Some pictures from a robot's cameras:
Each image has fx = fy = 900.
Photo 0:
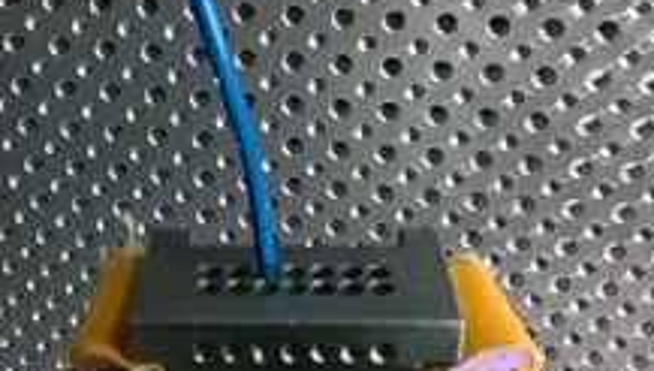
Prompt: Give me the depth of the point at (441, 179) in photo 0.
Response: 39.2cm, roughly.

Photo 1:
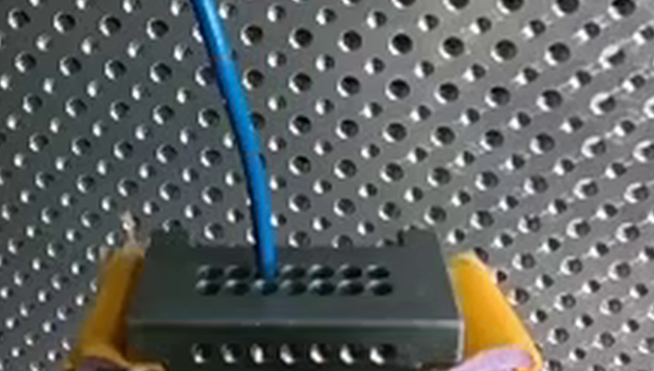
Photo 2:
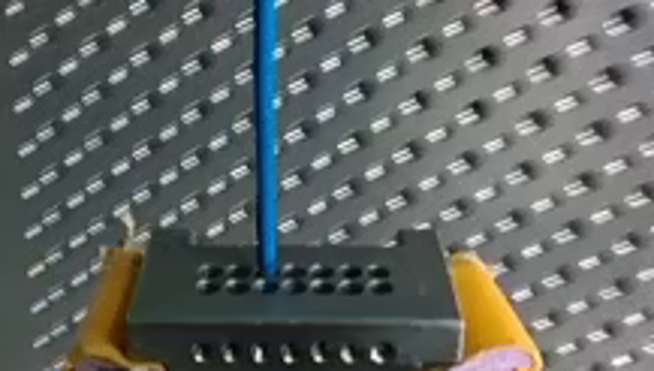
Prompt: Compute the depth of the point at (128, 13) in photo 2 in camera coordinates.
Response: Roughly 32.2cm from the viewpoint.

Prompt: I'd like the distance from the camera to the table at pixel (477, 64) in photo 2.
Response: About 30.7cm.

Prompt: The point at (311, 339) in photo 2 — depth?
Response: Maybe 10.5cm.

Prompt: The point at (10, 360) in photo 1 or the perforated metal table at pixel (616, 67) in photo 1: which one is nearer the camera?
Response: The perforated metal table at pixel (616, 67) in photo 1 is in front.

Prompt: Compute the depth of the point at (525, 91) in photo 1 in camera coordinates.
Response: Maybe 36.6cm.

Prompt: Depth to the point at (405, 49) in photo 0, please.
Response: 36.2cm or so.

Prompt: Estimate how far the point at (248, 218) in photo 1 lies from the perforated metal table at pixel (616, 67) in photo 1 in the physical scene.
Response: 17.0cm

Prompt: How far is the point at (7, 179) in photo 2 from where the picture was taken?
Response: Around 37.0cm.

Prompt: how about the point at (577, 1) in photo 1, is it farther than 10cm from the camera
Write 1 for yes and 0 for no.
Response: 1

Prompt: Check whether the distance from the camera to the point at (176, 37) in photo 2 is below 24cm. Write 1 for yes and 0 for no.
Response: 0

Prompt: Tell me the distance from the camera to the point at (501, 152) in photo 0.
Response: Looks like 38.2cm.

